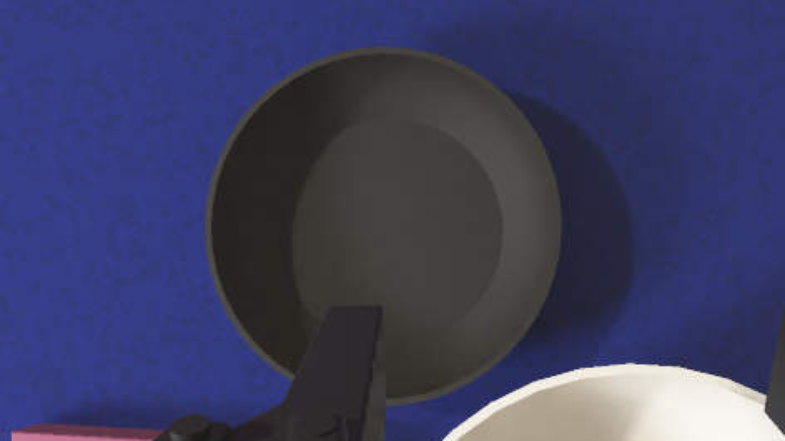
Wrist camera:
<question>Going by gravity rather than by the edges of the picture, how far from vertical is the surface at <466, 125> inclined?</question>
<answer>53°</answer>
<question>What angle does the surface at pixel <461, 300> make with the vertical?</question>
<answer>90°</answer>
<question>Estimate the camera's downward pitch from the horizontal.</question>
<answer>81°</answer>
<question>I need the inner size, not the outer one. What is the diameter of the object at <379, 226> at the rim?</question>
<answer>4.9 inches</answer>
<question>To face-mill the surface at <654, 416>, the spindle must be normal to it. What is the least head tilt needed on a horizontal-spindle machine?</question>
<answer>40°</answer>
